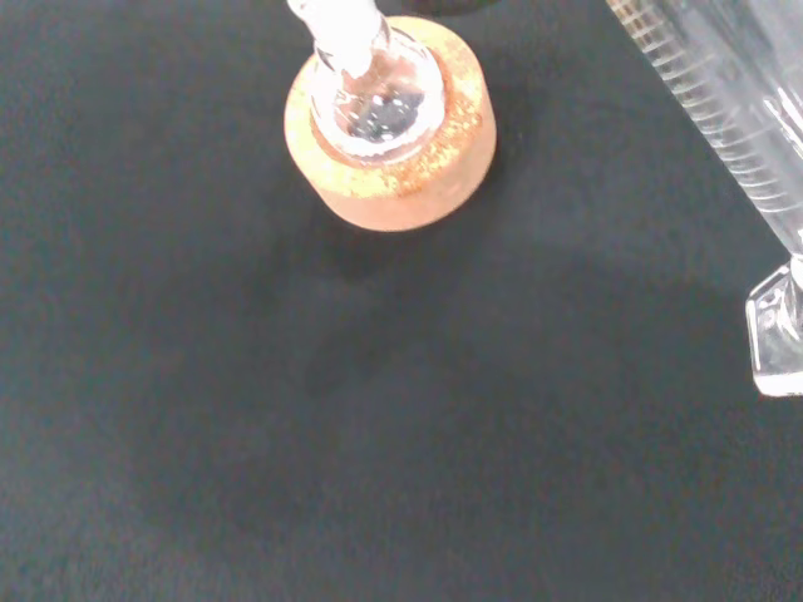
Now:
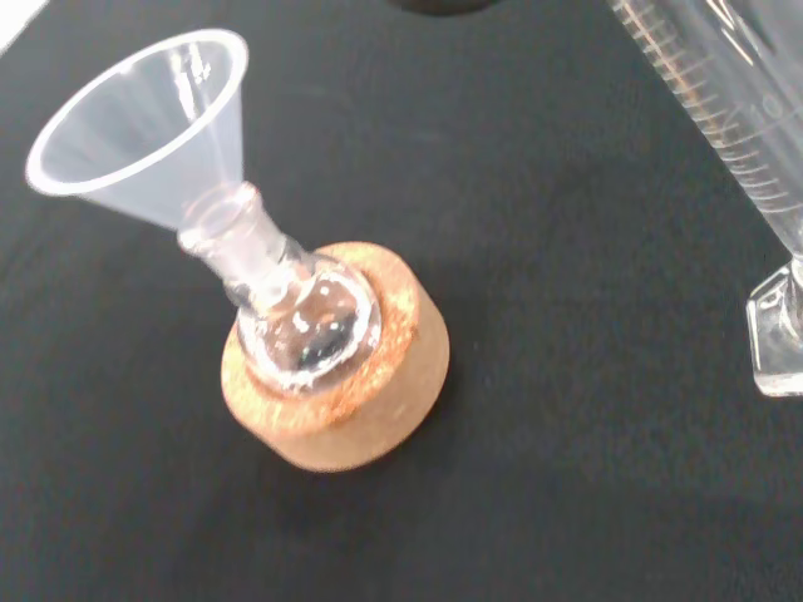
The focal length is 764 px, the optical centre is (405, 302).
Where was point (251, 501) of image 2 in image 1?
[303, 248]
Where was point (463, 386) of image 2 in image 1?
[506, 172]
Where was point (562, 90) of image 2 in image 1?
out of view
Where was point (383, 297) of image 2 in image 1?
[448, 80]
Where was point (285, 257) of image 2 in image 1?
[378, 31]
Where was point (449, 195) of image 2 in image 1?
out of view
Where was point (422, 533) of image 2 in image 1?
[463, 292]
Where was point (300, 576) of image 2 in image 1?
[354, 315]
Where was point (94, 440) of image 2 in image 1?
[132, 173]
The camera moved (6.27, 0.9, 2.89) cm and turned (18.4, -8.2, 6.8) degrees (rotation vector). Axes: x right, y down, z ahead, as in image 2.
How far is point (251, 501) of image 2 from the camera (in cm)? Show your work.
Same point in image 1: (303, 248)
Lens distortion: small
Without the rotation = (303, 248) rotated by (-18.4, 8.2, -6.8) degrees = (421, 503)
Disparity in x = 421 − 251 = 170 px
Pixels from centre = 421 − 405 = 16 px
Depth = (focal length × move right − pixels from centre × move ahead) ÷ disparity = (764 × 6.27 − 16 × 2.89) ÷ 170 = (4790.28 − 46.24) ÷ 170 = 4744.04 ÷ 170 = 27.9 cm
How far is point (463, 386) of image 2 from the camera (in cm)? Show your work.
Same point in image 1: (506, 172)
Lens distortion: small
Without the rotation = (506, 172) rotated by (-18.4, 8.2, -6.8) degrees = (618, 401)
Disparity in x = 618 − 463 = 155 px
Pixels from centre = 618 − 405 = 213 px
Depth = (focal length × move right − pixels from centre × move ahead) ÷ disparity = (764 × 6.27 − 213 × 2.89) ÷ 155 = (4790.28 − 615.57) ÷ 155 = 4174.71 ÷ 155 = 26.9 cm
